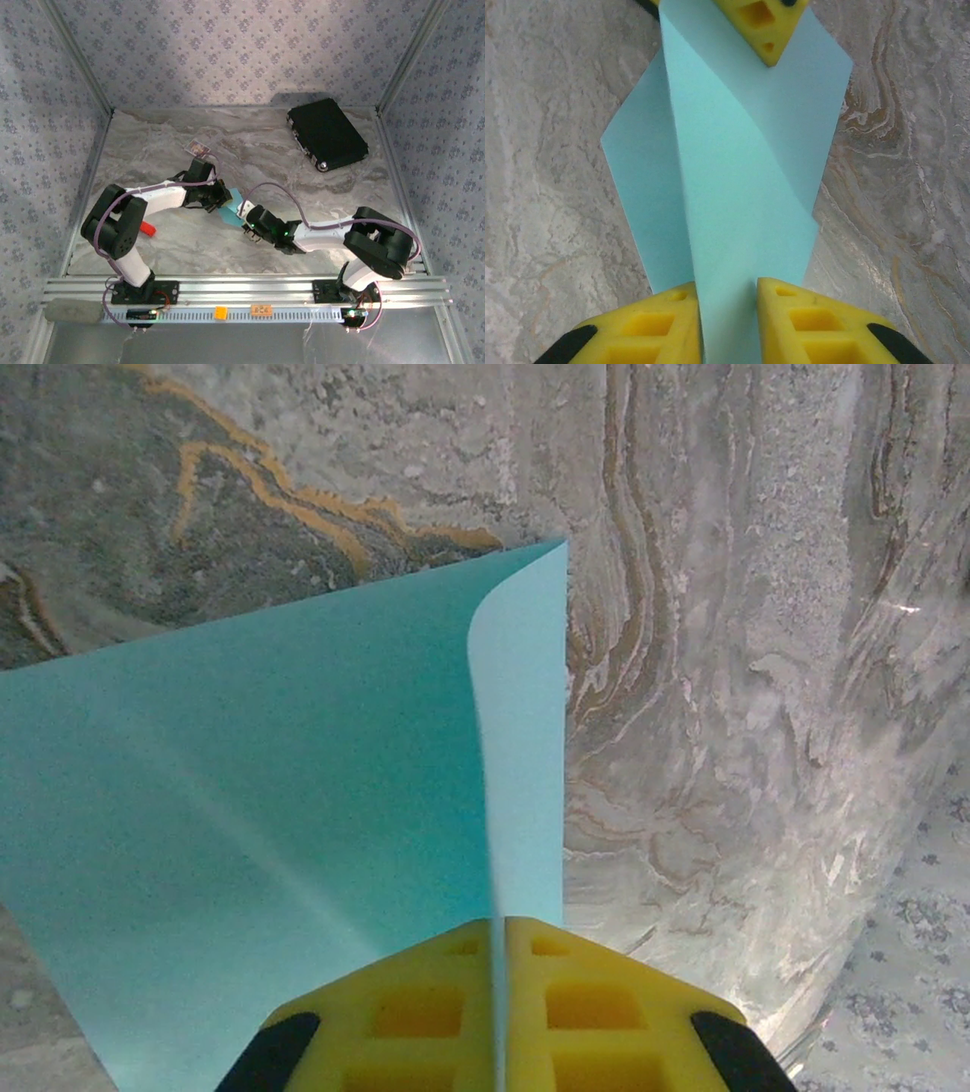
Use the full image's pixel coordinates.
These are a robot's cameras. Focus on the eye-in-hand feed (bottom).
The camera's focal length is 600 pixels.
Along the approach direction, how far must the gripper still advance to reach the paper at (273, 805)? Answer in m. 0.007
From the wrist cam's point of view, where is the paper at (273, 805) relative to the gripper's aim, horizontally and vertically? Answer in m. 0.034 to the left, 0.023 up
